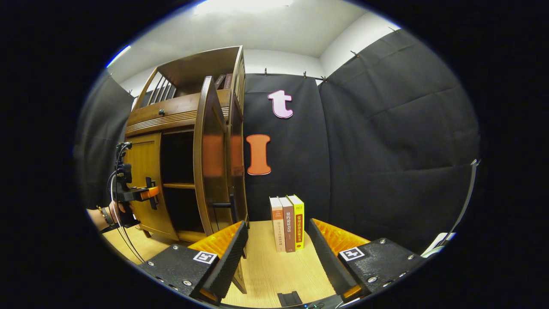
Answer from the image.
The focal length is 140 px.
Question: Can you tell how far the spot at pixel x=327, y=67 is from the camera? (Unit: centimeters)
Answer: The spot at pixel x=327, y=67 is at a depth of 158.9 centimeters.

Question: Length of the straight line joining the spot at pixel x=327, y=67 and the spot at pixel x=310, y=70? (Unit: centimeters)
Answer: The actual distance between the spot at pixel x=327, y=67 and the spot at pixel x=310, y=70 is close to 29.5 centimeters.

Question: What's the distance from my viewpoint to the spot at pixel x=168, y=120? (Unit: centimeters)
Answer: As far as I can tell, the spot at pixel x=168, y=120 is 40.2 centimeters from the camera.

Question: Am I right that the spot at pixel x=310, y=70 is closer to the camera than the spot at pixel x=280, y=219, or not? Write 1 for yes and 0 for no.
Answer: 0

